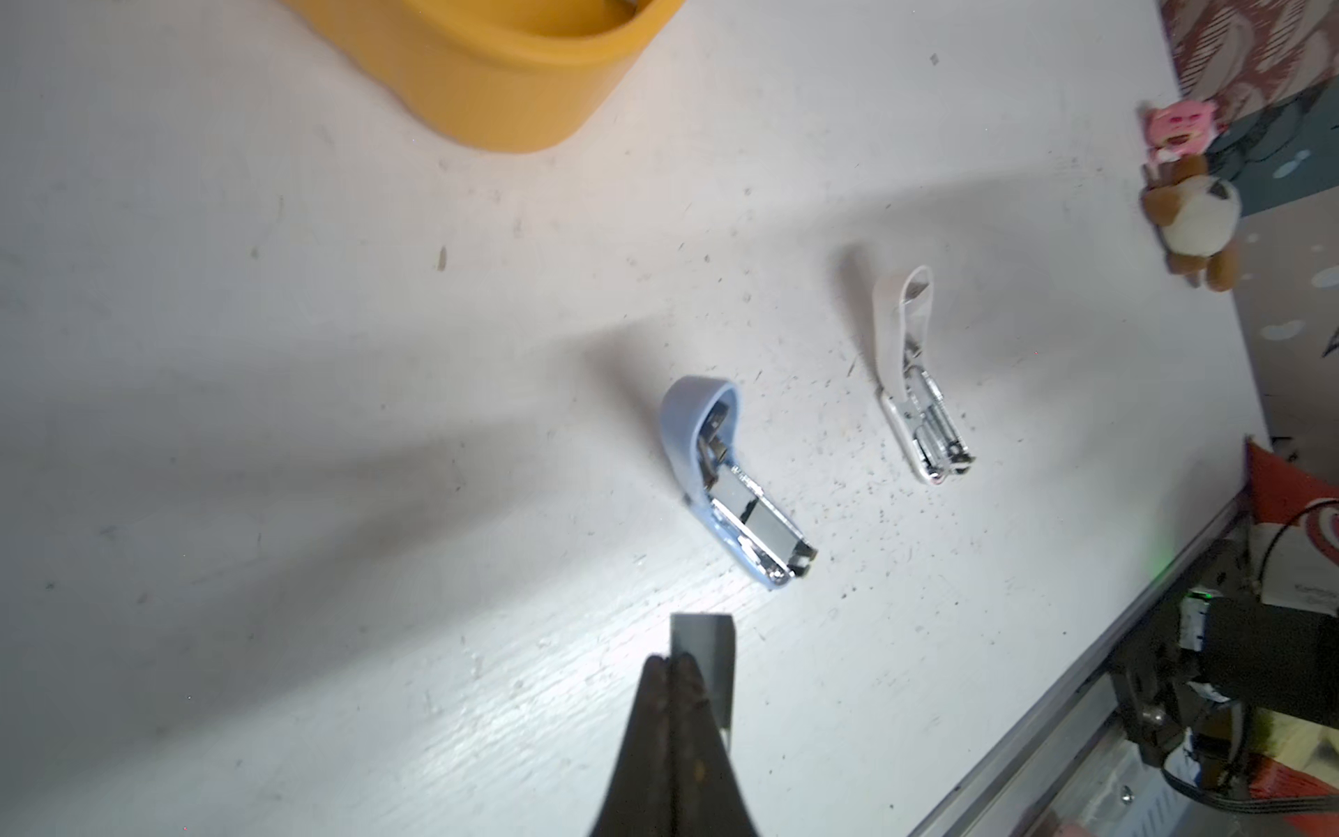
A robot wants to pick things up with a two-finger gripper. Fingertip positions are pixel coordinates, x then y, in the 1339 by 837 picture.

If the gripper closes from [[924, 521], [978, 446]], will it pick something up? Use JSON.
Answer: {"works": false, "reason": "slips"}

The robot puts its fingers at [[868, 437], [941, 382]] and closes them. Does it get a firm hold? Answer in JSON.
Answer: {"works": true}

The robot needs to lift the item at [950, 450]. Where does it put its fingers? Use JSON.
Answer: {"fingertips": [[868, 418], [928, 362]]}

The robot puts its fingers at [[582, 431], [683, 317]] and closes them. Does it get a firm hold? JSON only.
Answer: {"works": false, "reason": "slips"}

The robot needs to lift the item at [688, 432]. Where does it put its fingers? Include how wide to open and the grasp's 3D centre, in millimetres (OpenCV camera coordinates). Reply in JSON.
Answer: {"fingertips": [[678, 572], [758, 416]], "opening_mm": 68, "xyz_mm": [21, 30, 188]}

